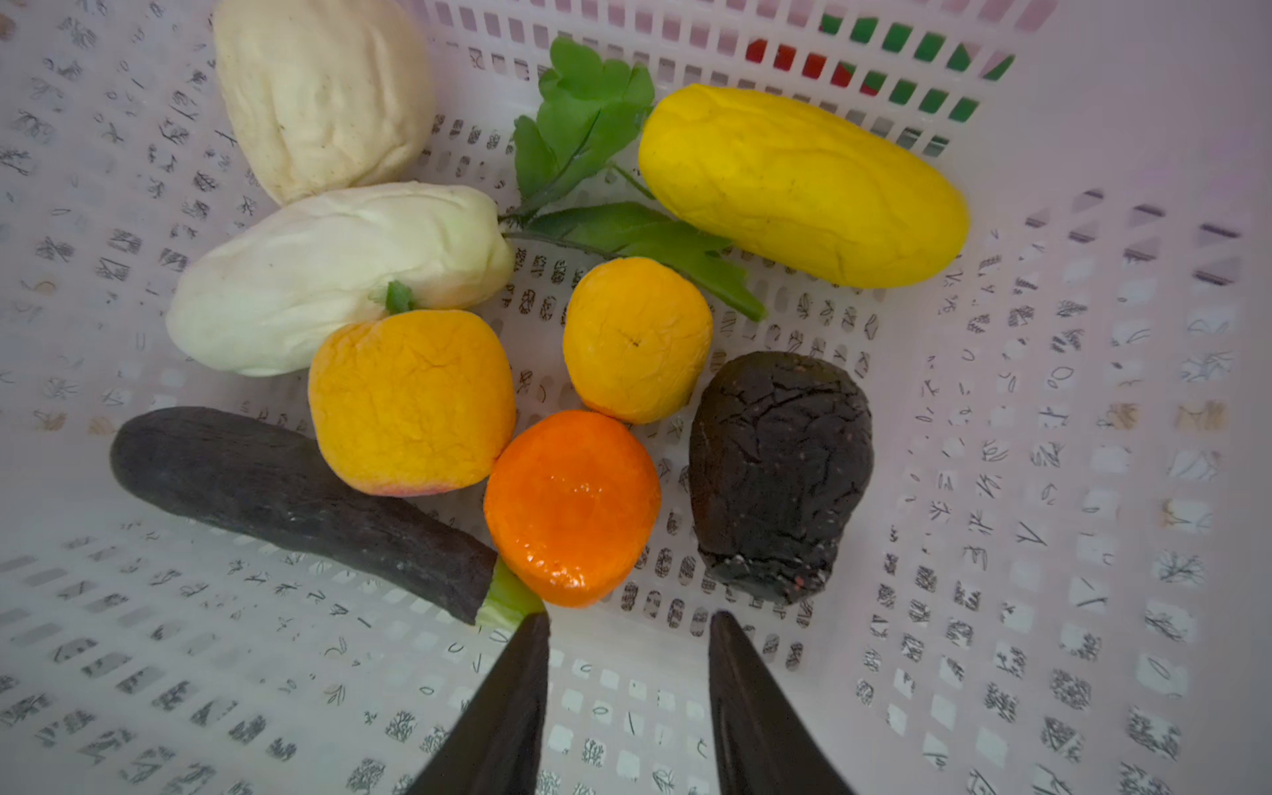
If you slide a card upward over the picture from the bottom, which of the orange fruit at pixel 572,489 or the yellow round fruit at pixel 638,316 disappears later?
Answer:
The yellow round fruit
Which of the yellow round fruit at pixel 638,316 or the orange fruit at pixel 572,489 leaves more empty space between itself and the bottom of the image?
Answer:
The yellow round fruit
